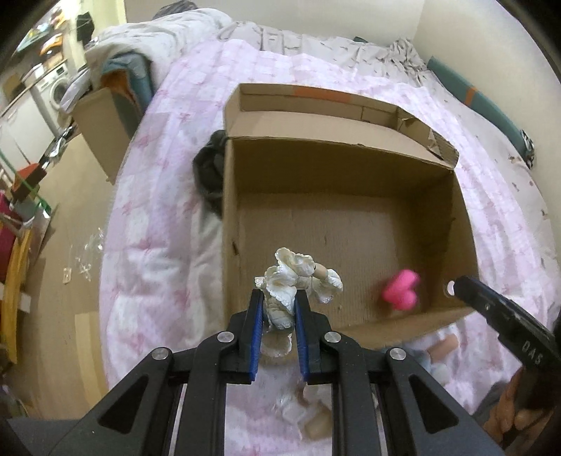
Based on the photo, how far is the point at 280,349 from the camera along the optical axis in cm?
11.9

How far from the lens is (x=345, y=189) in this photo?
27.5 cm

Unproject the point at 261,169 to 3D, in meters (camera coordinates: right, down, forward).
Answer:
(-0.018, -0.074, 0.224)

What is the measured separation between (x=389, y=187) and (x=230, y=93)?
402 millimetres

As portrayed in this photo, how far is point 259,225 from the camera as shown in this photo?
0.27 meters

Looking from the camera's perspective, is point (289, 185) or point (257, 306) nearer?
point (257, 306)

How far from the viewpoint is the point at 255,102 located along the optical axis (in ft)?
0.98

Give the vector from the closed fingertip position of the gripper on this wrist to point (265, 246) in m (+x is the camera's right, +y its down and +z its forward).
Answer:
(-0.014, -0.026, 0.129)

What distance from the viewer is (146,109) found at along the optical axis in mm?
318

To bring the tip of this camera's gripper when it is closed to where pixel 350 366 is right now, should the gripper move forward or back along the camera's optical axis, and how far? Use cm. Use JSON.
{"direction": "back", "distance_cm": 6.9}

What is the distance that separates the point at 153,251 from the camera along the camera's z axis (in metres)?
0.25

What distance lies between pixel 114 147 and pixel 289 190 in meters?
0.79

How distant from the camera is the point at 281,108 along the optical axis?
0.31 meters

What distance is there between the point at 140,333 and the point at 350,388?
249mm

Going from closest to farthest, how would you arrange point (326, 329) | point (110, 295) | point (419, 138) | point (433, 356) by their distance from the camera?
point (326, 329) < point (433, 356) < point (110, 295) < point (419, 138)

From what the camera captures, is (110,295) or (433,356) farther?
(110,295)

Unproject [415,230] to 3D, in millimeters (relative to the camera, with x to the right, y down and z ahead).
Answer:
(217, -13, 291)

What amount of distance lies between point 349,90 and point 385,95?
0.18 m

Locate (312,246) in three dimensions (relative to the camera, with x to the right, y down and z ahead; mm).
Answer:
(42, 9, 265)

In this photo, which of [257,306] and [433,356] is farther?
[433,356]

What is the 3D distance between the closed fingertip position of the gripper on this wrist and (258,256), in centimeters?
12.7

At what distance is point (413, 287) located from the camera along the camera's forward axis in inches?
10.33

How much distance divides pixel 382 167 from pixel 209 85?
1.408ft

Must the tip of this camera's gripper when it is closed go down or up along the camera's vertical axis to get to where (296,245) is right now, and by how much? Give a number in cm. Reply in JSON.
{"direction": "up", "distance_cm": 2.7}

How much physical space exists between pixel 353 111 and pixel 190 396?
0.42 m

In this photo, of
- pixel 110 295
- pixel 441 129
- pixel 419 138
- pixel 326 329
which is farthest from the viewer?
pixel 441 129

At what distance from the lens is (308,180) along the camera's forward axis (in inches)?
9.87
